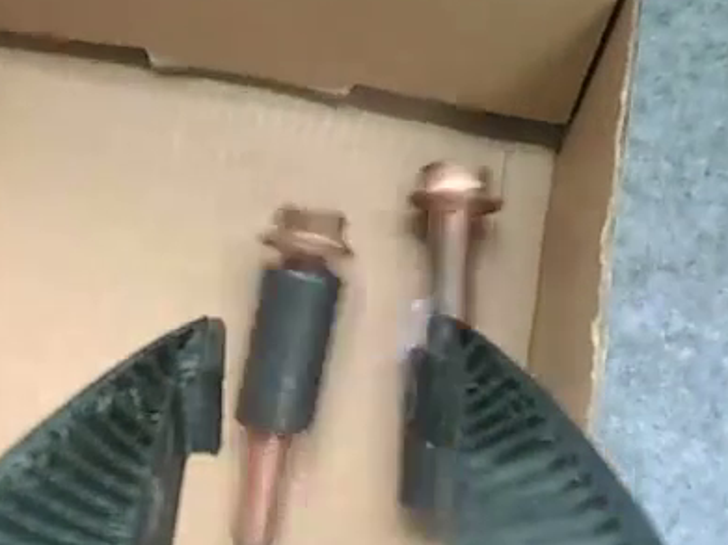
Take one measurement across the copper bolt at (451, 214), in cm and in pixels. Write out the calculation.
True size ~ 2.8 cm
Edges: (432, 290), (464, 167)
Size in the image = sqrt((464 - 432)**2 + (290 - 167)**2) = 127 px
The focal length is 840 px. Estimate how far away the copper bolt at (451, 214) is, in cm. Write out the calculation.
Depth = focal length * true size / size in the image = 840 * 2.8 / 127 = 18.5 cm
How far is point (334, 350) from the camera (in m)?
0.189
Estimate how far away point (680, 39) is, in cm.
20.1
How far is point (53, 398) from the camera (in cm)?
19.1
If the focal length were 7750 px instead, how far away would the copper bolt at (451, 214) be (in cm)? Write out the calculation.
Depth = focal length * true size / size in the image = 7750 * 2.8 / 127 = 170.9 cm
